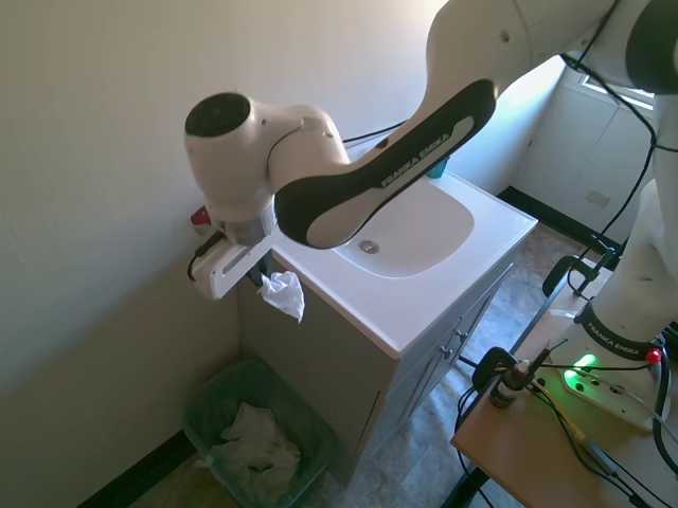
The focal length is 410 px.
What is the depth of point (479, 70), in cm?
38.6
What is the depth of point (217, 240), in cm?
53.4
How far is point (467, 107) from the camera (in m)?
0.388
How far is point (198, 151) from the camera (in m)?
0.430
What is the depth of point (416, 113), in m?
0.399
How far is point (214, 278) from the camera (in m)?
0.549
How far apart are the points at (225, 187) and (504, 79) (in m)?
0.310
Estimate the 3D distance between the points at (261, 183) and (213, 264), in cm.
13.0
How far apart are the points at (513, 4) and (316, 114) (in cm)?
22.1
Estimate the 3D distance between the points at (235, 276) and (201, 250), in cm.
8.3
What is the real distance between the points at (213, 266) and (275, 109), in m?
0.213
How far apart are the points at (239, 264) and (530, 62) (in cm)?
42.4
